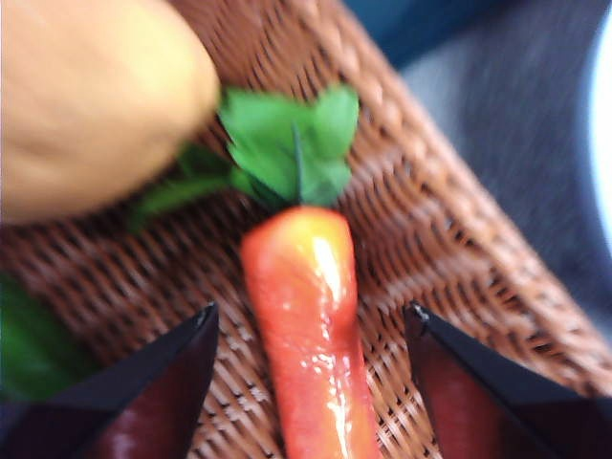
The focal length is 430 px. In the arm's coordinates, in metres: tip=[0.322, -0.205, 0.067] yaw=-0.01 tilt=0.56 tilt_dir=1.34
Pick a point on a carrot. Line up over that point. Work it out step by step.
Carrot: at (306, 326)
Where the gripper would land: (298, 328)
Gap right in the picture ≈ -0.004 m
Gap up in the picture ≈ 0.003 m
Picture right, in the arm's axes = (cos(yaw), sin(yaw)) = (cos(-0.01), sin(-0.01)) = (1.000, -0.010)
Picture up, in the arm's axes = (-sin(yaw), cos(yaw)) = (0.010, 1.000)
Move = gap right × picture right + gap up × picture up = -0.004 × (1.000, -0.010) + 0.003 × (0.010, 1.000) = (-0.004, 0.003) m
Target = tip + move = (0.322, -0.205) + (-0.004, 0.003) = (0.318, -0.202) m
Length of the move = √((-0.004)² + 0.003²) = 0.005 m
Lined up to begin with (within 0.02 m)? 0.005 < 0.02, so yes
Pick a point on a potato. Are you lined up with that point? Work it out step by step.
Potato: at (97, 97)
Where the gripper would land: (298, 328)
Gap right in the picture ≈ -0.060 m
Gap up in the picture ≈ 0.063 m
Picture right, in the arm's axes = (cos(yaw), sin(yaw)) = (cos(-0.01), sin(-0.01)) = (1.000, -0.010)
Picture up, in the arm's axes = (-sin(yaw), cos(yaw)) = (0.010, 1.000)
Move = gap right × picture right + gap up × picture up = -0.060 × (1.000, -0.010) + 0.063 × (0.010, 1.000) = (-0.059, 0.064) m
Target = tip + move = (0.322, -0.205) + (-0.059, 0.064) = (0.263, -0.141) m
Length of the move = √((-0.059)² + 0.064²) = 0.087 m
Lined up (within 0.02 m)? 0.087 ≥ 0.02, so no
